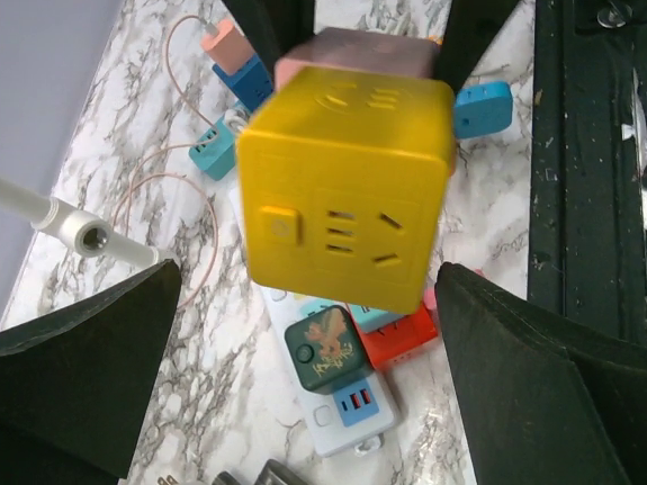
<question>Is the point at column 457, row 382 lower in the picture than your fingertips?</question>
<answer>yes</answer>
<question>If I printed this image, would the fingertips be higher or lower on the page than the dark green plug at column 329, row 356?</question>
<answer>higher</answer>
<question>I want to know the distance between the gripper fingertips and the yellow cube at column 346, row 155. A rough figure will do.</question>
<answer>2 inches</answer>
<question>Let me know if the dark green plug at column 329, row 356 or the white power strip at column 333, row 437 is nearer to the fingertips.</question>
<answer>the dark green plug</answer>
